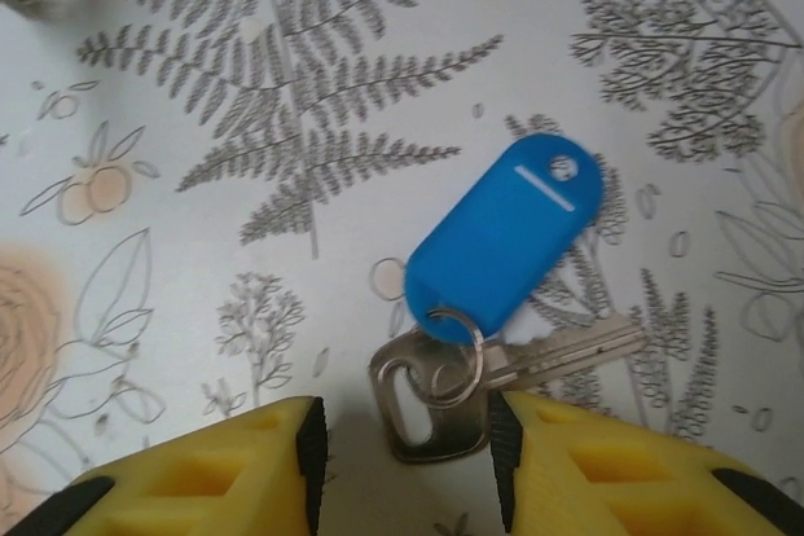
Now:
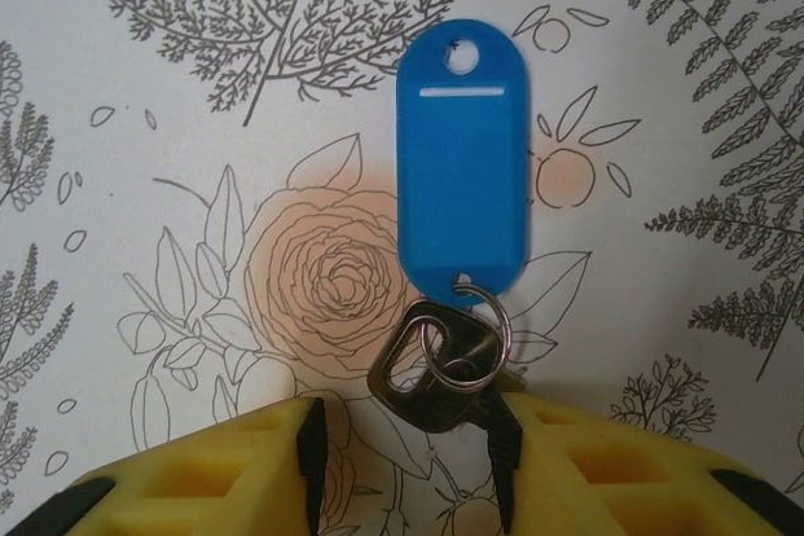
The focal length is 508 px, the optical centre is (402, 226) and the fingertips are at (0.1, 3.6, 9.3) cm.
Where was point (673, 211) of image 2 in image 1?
[192, 171]
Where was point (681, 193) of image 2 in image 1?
[190, 158]
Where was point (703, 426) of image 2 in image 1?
[295, 317]
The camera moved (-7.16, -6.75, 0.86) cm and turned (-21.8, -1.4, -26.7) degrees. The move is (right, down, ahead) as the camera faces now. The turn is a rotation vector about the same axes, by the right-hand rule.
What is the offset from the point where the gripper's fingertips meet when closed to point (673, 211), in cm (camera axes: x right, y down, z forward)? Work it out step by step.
In image 1: (192, 171)
Lens distortion: small
With the camera's turn undone = (192, 171) rotated by (21.8, 1.4, 26.7) degrees = (276, -141)
Parallax in x = 276 - 673 = -397 px
Pixels from centre = 276 - 402 = -126 px
Depth = (focal length · move right - pixels from centre · move ahead) / parallax = (508 · (-7.16) - (-126) · 0.86) / (-397) = (-3637.28 - (-108.36)) / (-397) = -3528.92 / (-397) = 8.9 cm
Right of the camera = (x - centre x) · depth / focal length = (673 - 402) · 8.9 / 508 = 4.7 cm
Down from the camera = (y - centre y) · depth / focal length = (211 - 226) · 8.9 / 508 = -0.3 cm
From the fingertips = (right, down, depth) - fingertips = (4.7, -0.3, 8.9) - (0.1, 3.6, 9.3) = (4.6, -3.9, -0.4) cm
Between the fingers? no
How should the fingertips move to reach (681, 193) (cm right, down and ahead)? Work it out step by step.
In image 1: (190, 158)
Lens distortion: small
With the camera's turn undone = (190, 158) rotated by (21.8, 1.4, 26.7) degrees = (279, -159)
Parallax in x = 279 - 681 = -402 px
Pixels from centre = 279 - 402 = -123 px
Depth = (focal length · move right - pixels from centre · move ahead) / parallax = (508 · (-7.16) - (-123) · 0.86) / (-402) = (-3637.28 - (-105.78)) / (-402) = -3531.5 / (-402) = 8.8 cm
Right of the camera = (x - centre x) · depth / focal length = (681 - 402) · 8.8 / 508 = 4.8 cm
Down from the camera = (y - centre y) · depth / focal length = (193 - 226) · 8.8 / 508 = -0.6 cm
From the fingertips = (right, down, depth) - fingertips = (4.8, -0.6, 8.8) - (0.1, 3.6, 9.3) = (4.7, -4.2, -0.5) cm
Between the fingers? no
